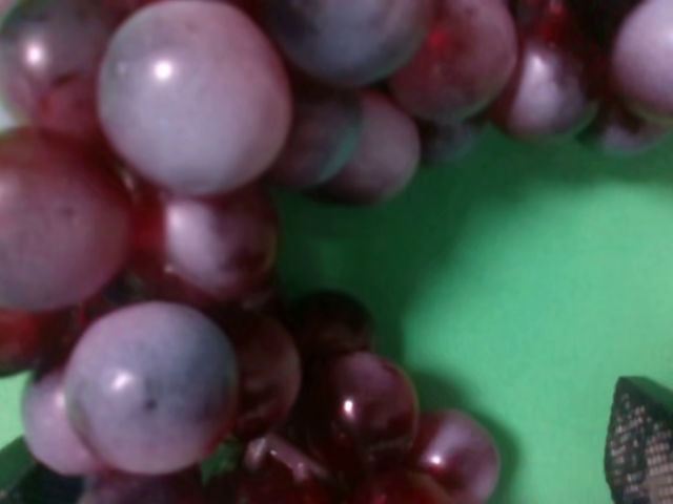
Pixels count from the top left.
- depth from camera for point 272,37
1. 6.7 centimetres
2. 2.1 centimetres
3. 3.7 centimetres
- 1.
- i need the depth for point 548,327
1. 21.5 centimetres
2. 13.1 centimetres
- 2.
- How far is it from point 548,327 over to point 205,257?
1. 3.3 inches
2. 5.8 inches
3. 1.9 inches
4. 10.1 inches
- 1.
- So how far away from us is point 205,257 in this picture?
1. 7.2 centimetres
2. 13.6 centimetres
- 1.
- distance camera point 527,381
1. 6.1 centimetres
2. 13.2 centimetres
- 2.
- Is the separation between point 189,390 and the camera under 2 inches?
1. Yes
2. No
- 2.
